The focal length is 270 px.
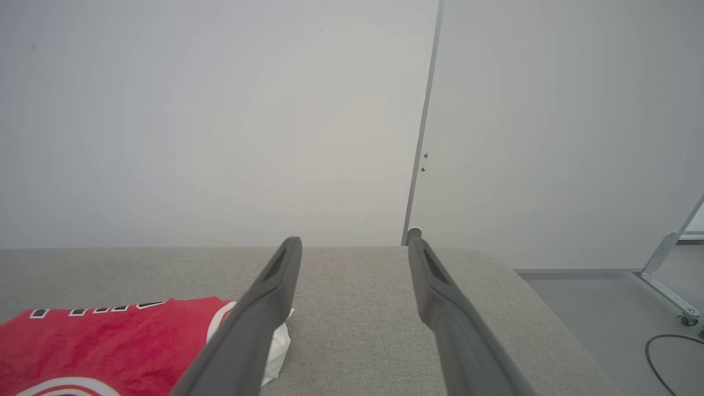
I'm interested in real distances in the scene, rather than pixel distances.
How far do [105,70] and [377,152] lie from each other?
560 millimetres

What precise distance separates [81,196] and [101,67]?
1.021ft

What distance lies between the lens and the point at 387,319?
1.194 feet

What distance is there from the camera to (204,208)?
2.153 ft

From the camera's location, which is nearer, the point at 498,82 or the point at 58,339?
the point at 58,339

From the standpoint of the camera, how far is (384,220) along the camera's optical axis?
28.50 inches

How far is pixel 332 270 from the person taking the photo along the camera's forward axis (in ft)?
1.49

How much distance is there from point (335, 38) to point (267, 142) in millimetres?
254

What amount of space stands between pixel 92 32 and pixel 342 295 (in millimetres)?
637

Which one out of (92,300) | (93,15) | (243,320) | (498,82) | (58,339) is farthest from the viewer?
(498,82)

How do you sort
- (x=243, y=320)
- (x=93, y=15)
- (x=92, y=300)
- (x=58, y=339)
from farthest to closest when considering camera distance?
(x=93, y=15) → (x=92, y=300) → (x=58, y=339) → (x=243, y=320)

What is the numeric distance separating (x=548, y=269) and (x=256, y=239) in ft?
3.13

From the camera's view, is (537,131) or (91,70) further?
(537,131)

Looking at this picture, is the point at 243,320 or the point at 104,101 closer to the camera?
the point at 243,320

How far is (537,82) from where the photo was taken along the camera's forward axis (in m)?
0.62

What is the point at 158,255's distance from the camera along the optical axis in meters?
0.47

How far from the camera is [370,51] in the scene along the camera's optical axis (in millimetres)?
532

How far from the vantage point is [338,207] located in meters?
0.69

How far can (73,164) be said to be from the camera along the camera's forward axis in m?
0.57

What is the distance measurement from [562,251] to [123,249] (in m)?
1.18

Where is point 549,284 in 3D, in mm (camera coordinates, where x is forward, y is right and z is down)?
(997, 742, 326)

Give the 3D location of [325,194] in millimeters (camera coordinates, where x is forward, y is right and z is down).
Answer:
(673, -61, -6)

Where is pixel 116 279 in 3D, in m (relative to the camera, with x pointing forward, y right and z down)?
(0.406, -0.358, 0.126)
